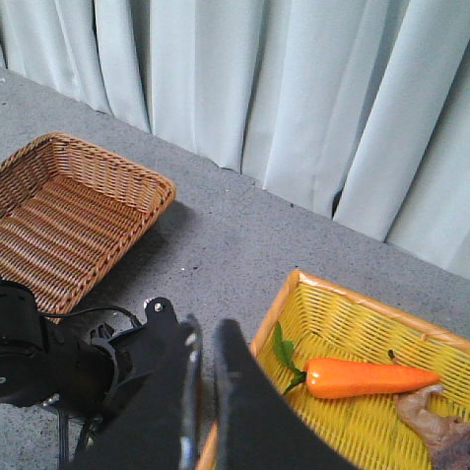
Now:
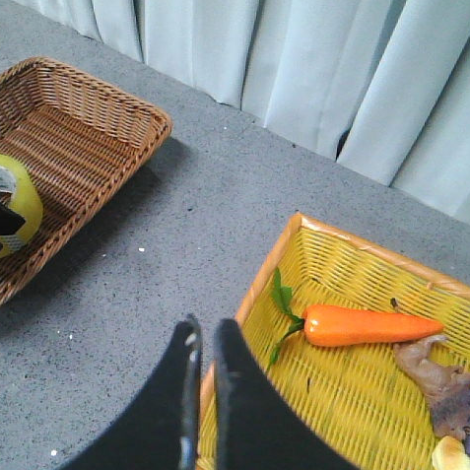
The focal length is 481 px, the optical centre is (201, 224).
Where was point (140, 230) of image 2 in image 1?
[149, 288]
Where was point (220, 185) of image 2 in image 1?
[223, 244]
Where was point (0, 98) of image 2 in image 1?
[19, 170]
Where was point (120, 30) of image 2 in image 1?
[129, 105]
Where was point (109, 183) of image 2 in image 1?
[118, 246]
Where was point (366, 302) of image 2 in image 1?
[365, 355]
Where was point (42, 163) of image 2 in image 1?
[56, 228]
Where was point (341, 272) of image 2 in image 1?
[340, 325]
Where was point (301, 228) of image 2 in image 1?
[299, 283]
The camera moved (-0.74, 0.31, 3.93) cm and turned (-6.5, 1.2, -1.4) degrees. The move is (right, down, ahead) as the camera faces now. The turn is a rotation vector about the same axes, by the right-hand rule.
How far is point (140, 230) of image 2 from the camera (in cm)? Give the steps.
Match in image 1: (149, 288)
Lens distortion: small
Without the rotation = (149, 288) rotated by (6.5, -1.2, 1.4) degrees = (138, 232)
Parallax in x = 138 - 140 = -2 px, too small to triangulate
Estimated depth ~ 57.9 cm
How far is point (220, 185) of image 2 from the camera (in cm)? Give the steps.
Match in image 1: (223, 244)
Lens distortion: small
Without the rotation = (223, 244) rotated by (6.5, -1.2, 1.4) degrees = (213, 190)
Parallax in x = 213 - 220 = -7 px, too small to triangulate
Estimated depth ~ 63.0 cm
